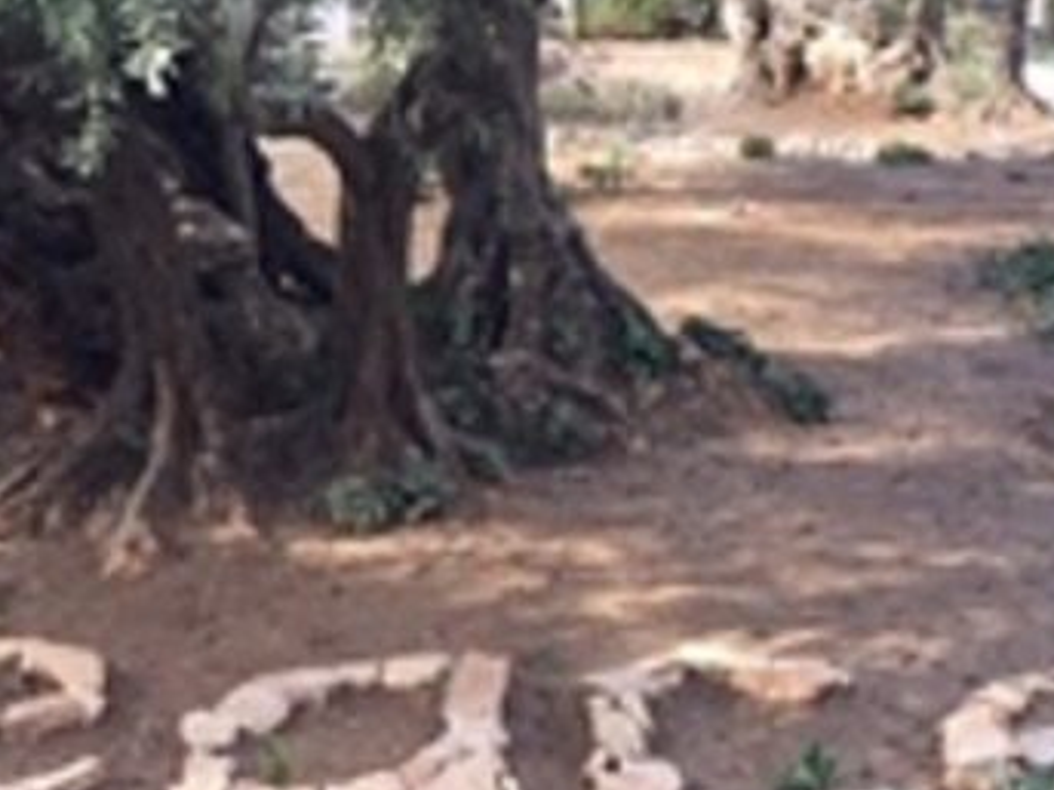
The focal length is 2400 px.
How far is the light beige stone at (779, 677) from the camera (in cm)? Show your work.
Endpoints: (723, 680), (852, 683)
Physical size ≈ 26.6 cm
Apparent size = sqrt((852 - 723)^2 + (683 - 680)^2) = 129 px
Distance = focal length * physical size / apparent size = 2400 * 26.6 / 129 = 494.9 cm
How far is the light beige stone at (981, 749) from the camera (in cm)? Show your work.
Endpoints: (976, 702), (976, 782)
Physical size ≈ 15.3 cm
Apparent size = 782 - 702 = 80 px
Distance = focal length * physical size / apparent size = 2400 * 15.3 / 80 = 459.0 cm
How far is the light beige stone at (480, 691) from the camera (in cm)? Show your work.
Endpoints: (475, 651), (475, 738)
Physical size ≈ 17.4 cm
Apparent size = 738 - 651 = 87 px
Distance = focal length * physical size / apparent size = 2400 * 17.4 / 87 = 480.0 cm
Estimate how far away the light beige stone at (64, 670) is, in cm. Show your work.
Endpoints: (21, 650), (107, 694)
Physical size ≈ 20.3 cm
Apparent size = sqrt((107 - 21)^2 + (694 - 650)^2) = 97 px
Distance = focal length * physical size / apparent size = 2400 * 20.3 / 97 = 502.3 cm
